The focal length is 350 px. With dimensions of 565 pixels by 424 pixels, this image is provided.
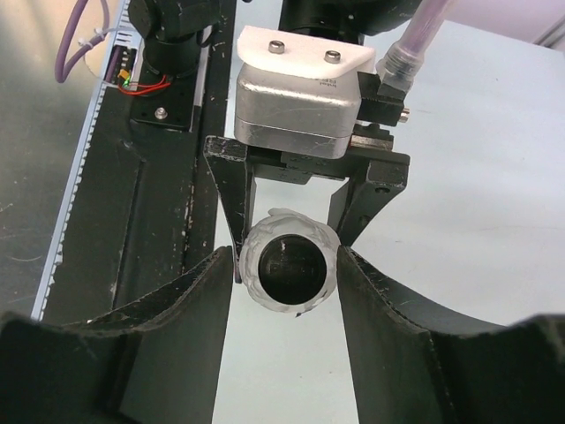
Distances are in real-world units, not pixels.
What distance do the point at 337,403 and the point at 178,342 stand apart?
13.37 inches

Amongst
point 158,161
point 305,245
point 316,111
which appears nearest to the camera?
point 316,111

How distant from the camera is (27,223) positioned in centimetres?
34.4

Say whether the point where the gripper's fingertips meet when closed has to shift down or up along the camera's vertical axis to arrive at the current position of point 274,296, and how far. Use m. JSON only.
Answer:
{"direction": "down", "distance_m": 0.020}

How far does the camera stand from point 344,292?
124mm

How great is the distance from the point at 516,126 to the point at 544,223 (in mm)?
184

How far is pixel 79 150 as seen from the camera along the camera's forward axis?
38.6 cm

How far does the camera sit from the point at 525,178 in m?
0.561

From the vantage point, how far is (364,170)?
7.04 inches

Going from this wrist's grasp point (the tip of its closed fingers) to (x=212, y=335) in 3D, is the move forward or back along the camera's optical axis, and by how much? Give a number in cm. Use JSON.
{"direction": "back", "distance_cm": 4.3}

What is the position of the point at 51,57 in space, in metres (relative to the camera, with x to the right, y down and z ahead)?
(-0.291, -0.194, 0.423)

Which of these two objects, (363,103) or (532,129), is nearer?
(363,103)

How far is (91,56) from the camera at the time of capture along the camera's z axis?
0.437 meters

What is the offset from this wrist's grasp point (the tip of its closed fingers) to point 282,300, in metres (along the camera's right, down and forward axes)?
(0.000, 0.022, 0.004)

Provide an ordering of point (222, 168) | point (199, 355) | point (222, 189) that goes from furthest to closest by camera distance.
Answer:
point (222, 189) > point (222, 168) > point (199, 355)

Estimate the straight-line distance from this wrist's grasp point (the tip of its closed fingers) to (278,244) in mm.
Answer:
10

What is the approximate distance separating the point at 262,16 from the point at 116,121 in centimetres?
29.8

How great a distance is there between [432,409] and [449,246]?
45.7cm

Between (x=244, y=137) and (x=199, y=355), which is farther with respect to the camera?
(x=244, y=137)

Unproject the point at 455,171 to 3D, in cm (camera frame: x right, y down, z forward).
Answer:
(26.0, -6.5, 52.6)

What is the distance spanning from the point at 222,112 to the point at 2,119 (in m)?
0.246

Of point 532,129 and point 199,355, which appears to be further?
point 532,129

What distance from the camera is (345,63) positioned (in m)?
0.117

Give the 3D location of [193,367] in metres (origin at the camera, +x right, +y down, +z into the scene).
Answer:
(-0.023, 0.038, 0.085)

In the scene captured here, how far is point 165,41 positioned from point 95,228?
21.8 cm

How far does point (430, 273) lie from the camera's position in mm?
446

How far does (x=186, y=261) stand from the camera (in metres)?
0.376
